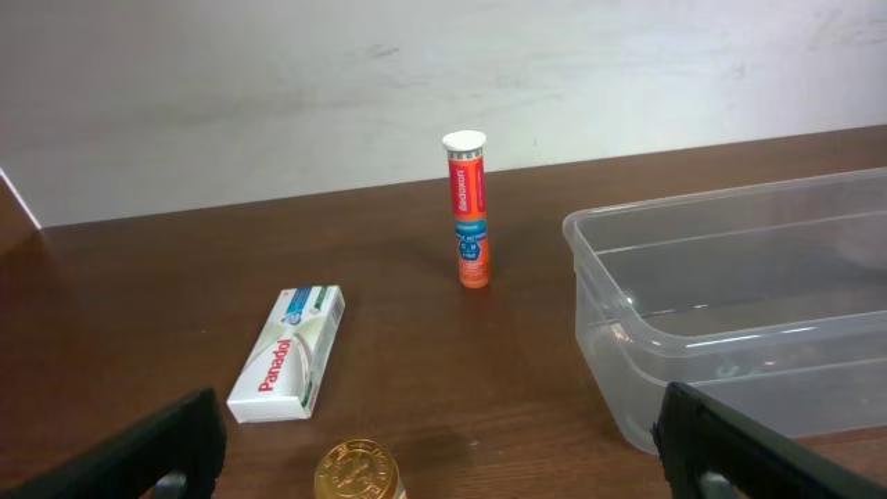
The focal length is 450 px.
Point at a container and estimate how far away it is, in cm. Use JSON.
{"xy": [731, 277], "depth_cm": 33.8}
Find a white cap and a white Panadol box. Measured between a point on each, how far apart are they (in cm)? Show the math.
White cap: pixel (463, 140), depth ~ 34.1 cm
White Panadol box: pixel (279, 381), depth ~ 30.0 cm
Gap across the image ~ 21.2 cm
Depth gap = 34.1 - 30.0 = 4.1 cm
Straight-line distance = sqrt(gap across the image**2 + depth gap**2) = sqrt(21.2**2 + 4.1**2) = 21.6 cm
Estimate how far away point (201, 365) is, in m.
0.358
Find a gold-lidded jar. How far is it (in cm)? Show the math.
Pixel: (358, 473)
Edges: (318, 469), (397, 469)
Size in the image = 397 - 318 = 79 px
Actual size ~ 3.8 cm
Distance = focal length * actual size / size in the image = 450 * 3.8 / 79 = 21.6 cm
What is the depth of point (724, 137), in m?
0.619
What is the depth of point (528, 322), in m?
0.362
